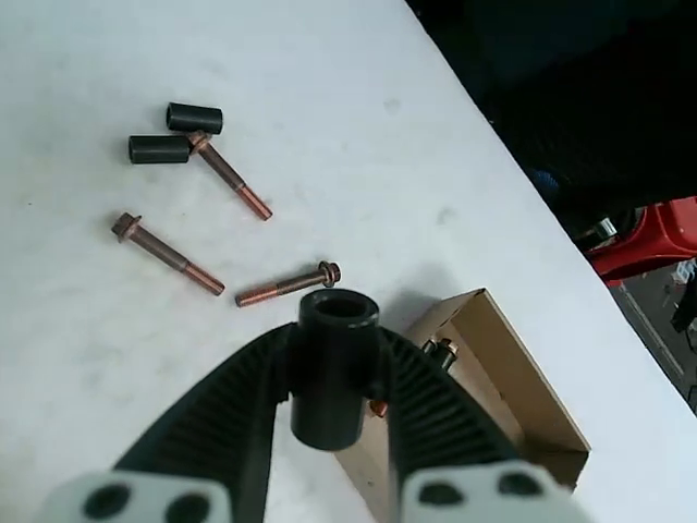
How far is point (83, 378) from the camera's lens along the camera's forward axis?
269mm

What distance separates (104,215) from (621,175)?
0.47 m

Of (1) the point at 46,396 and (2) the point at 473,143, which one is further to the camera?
(2) the point at 473,143

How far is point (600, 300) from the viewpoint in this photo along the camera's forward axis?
0.49 m

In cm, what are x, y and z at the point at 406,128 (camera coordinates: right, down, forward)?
(5.5, -10.9, 42.8)

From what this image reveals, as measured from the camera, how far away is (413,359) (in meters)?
0.12

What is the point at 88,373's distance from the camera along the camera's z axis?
10.69 inches

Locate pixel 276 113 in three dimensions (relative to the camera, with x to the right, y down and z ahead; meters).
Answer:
(-0.051, -0.105, 0.371)

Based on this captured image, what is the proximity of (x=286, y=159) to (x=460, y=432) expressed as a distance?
11.78 inches

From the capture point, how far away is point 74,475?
256 mm

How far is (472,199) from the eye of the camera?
44.1 centimetres

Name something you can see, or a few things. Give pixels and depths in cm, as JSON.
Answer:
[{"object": "box", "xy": [522, 381], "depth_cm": 38.0}]

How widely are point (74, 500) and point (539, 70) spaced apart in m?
0.48

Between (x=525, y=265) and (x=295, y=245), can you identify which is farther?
(x=525, y=265)

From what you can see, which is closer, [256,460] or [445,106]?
[256,460]

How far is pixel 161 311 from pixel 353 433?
204 mm

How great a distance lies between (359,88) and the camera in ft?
1.36

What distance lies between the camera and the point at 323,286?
0.35 meters
